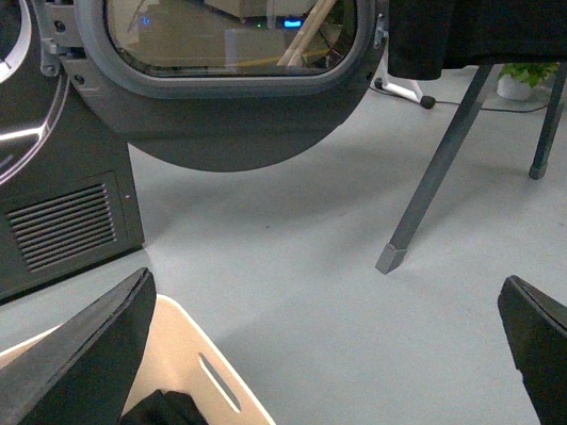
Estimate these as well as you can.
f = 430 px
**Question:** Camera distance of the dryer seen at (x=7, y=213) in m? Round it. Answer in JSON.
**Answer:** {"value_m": 0.71}

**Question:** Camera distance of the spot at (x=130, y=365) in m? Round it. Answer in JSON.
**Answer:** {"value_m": 0.09}

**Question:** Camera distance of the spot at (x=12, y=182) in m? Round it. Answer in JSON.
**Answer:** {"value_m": 0.69}

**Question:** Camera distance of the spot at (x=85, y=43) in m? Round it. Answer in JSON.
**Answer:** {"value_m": 0.53}

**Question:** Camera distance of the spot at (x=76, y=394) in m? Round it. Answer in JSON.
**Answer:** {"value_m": 0.07}

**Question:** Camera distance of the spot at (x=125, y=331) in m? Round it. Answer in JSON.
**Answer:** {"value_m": 0.08}

